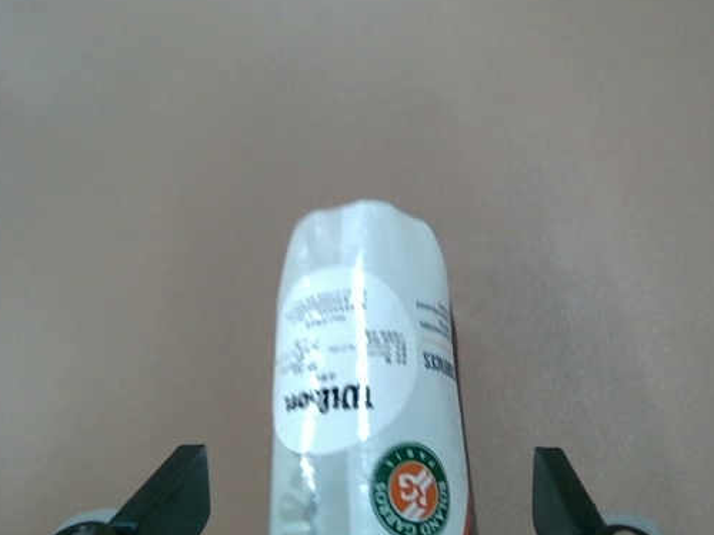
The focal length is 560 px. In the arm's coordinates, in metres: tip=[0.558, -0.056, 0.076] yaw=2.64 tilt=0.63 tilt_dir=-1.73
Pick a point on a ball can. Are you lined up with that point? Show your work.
Ball can: at (369, 408)
Spot straight below the gripper: (371, 479)
Gap right in the image ≈ 0.005 m
Gap up in the image ≈ 0.015 m
Image right, in the arm's axes = (cos(yaw), sin(yaw)) = (cos(2.64), sin(2.64)) = (-0.877, 0.481)
Image up, in the arm's axes = (-sin(yaw), cos(yaw)) = (-0.481, -0.877)
Move = gap right × image right + gap up × image up = 0.005 × (-0.877, 0.481) + 0.015 × (-0.481, -0.877) = (-0.012, -0.011) m
New position = tip + move = (0.558, -0.056) + (-0.012, -0.011) = (0.546, -0.067) m
Length of the move = √((-0.012)² + (-0.011)²) = 0.016 m
Lined up (within 0.02 m)? 0.016 < 0.02, so yes
